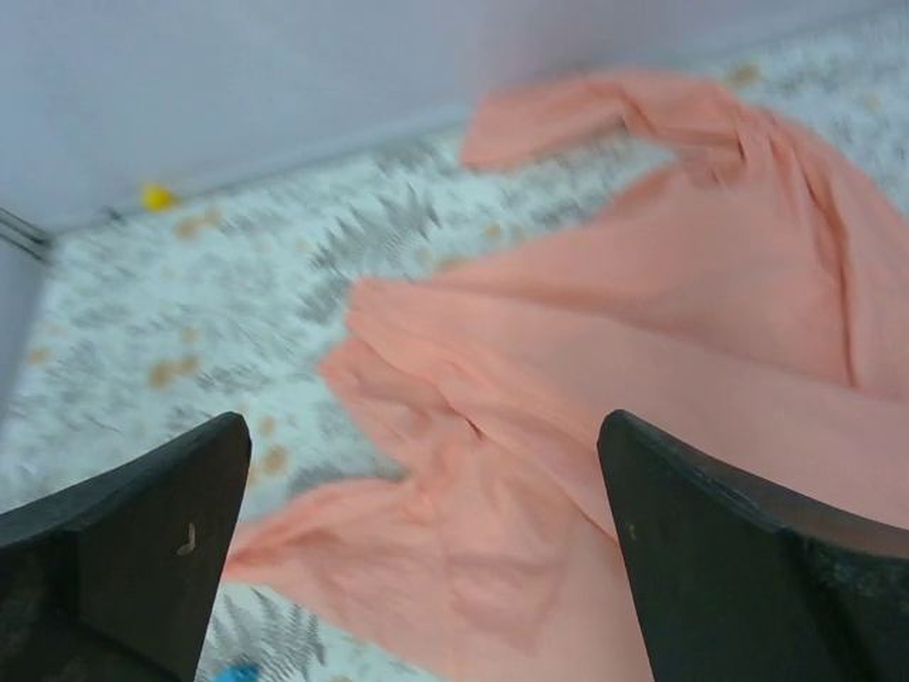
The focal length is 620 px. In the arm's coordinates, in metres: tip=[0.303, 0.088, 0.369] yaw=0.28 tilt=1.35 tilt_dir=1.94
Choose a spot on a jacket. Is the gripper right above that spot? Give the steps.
Jacket: at (614, 385)
Spot straight below the gripper: (612, 571)
Error right in the image ≈ 0.023 m
Error up in the image ≈ 0.128 m
Image right, in the arm's axes = (cos(yaw), sin(yaw)) = (cos(0.28), sin(0.28)) = (0.961, 0.276)
Image up, in the arm's axes = (-sin(yaw), cos(yaw)) = (-0.276, 0.961)
Move = error right × image right + error up × image up = 0.023 × (0.961, 0.276) + 0.128 × (-0.276, 0.961) = (-0.013, 0.129) m
Goal = tip + move = (0.303, 0.088) + (-0.013, 0.129) = (0.290, 0.217) m
Length of the move = √((-0.013)² + 0.129²) = 0.130 m
Lined up (within 0.02 m)? 0.130 ≥ 0.02, so no
